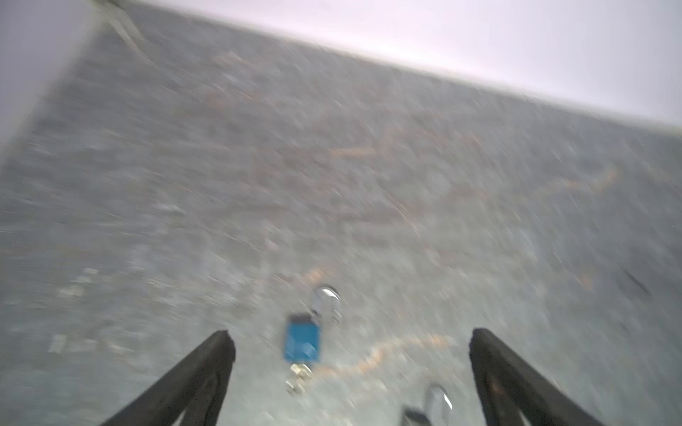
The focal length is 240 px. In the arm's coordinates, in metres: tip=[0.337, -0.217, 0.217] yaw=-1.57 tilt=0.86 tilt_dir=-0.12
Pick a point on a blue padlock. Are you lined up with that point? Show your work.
Blue padlock: pixel (302, 341)
Spot straight below the gripper: (319, 325)
Gap right in the image: about -0.019 m
Gap up in the image: about -0.015 m
Image right, in the arm's axes = (cos(yaw), sin(yaw)) = (cos(-1.57), sin(-1.57)) = (0.001, -1.000)
Image up, in the arm's axes = (-sin(yaw), cos(yaw)) = (1.000, 0.001)
Move = gap right * image right + gap up * image up = -0.019 * (0.001, -1.000) + (-0.015) * (1.000, 0.001) = (-0.015, 0.019) m
Target = tip + move = (0.337, -0.217) + (-0.015, 0.019) = (0.322, -0.198) m
Distance to move = sqrt((-0.015)^2 + 0.019^2) = 0.024 m
Lined up (within 0.02 m)? 0.024 >= 0.02, so no
